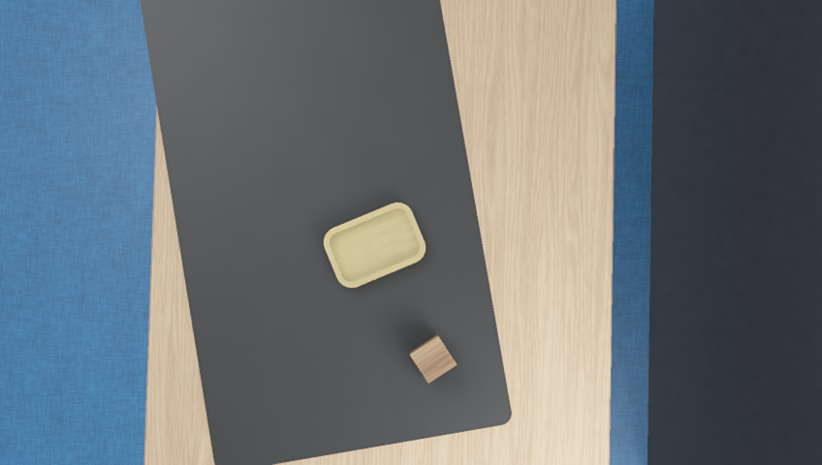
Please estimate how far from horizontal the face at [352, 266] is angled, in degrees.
0
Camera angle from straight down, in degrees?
3
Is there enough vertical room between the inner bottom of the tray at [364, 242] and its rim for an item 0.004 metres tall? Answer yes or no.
yes
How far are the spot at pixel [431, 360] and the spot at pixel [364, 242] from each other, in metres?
0.149
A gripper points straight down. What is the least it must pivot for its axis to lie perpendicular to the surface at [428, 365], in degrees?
0
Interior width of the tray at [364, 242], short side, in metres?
0.056
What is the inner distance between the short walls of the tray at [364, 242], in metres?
0.090
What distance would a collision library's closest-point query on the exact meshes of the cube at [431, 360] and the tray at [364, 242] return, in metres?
0.082
